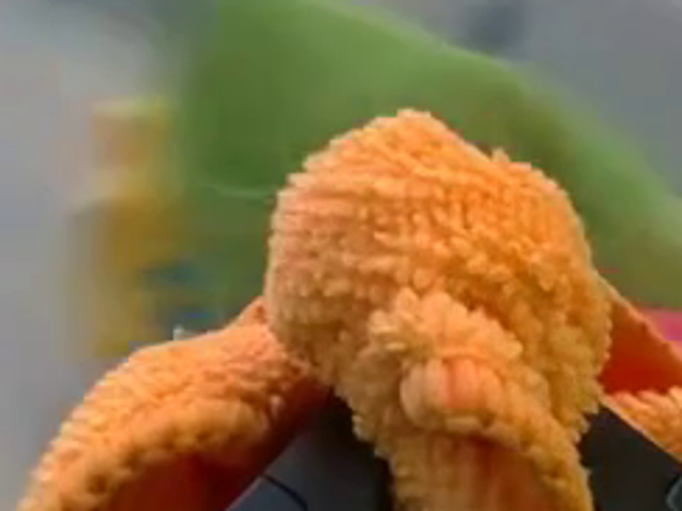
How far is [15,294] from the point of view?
0.328m

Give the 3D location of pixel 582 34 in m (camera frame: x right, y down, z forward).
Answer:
(0.101, -0.092, 0.378)

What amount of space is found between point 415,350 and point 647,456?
0.88 inches

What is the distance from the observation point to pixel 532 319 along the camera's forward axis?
8.4 cm

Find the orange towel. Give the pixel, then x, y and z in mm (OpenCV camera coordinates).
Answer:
[443, 342], at (9, 7, 77)

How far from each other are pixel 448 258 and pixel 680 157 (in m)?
0.314

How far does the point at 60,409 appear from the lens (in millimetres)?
320

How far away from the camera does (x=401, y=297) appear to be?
81 mm

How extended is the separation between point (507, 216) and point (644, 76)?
31.6cm

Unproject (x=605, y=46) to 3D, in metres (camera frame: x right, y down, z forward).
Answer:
(0.111, -0.088, 0.378)

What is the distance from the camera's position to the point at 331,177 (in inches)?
3.54

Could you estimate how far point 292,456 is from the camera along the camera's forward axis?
78 millimetres

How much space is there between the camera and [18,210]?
33.6cm

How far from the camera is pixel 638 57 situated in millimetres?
377
